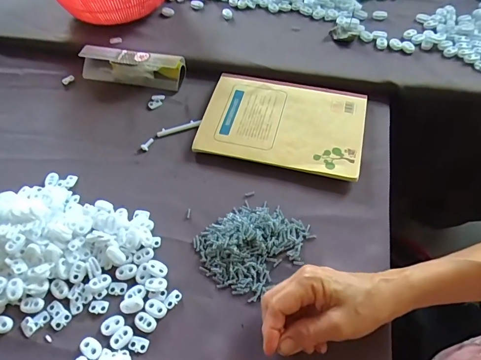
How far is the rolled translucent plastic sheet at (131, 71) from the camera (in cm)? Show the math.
Edge pixels: (78, 55), (186, 68)
Real size ≈ 16.1 cm
Apparent size = √((186 - 78)² + (68 - 55)²) = 109 px
Focal length ≈ 360 px
Distance = focal length · real size / apparent size = 360 · 16.1 / 109 = 53.2 cm
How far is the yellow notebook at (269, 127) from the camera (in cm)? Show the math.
Edge pixels: (206, 108), (364, 138)
Real size ≈ 21.2 cm
Apparent size = √((364 - 206)² + (138 - 108)²) = 161 px
Distance = focal length · real size / apparent size = 360 · 21.2 / 161 = 47.4 cm
